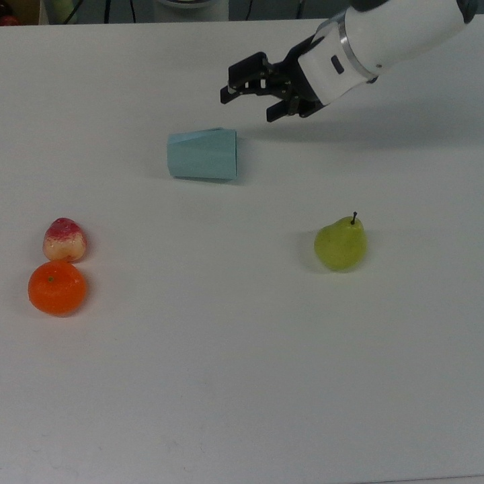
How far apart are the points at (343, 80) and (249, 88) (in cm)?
15.3
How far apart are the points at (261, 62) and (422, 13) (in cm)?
21.0
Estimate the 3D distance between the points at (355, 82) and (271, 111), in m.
0.210
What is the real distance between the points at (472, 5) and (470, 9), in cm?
0.3
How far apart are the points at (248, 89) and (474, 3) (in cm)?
29.5
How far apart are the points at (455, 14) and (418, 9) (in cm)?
3.8
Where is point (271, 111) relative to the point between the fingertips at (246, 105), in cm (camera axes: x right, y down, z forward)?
3.9, 0.4, 2.0
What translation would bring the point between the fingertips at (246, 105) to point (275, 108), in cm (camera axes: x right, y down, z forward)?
4.4, 0.1, 1.5
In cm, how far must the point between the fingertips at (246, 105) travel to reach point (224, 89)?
5.5
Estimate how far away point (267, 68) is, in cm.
77.1
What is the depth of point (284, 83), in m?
0.793
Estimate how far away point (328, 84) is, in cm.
68.6
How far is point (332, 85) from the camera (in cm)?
68.8
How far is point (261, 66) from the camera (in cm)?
75.9
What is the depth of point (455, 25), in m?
0.633
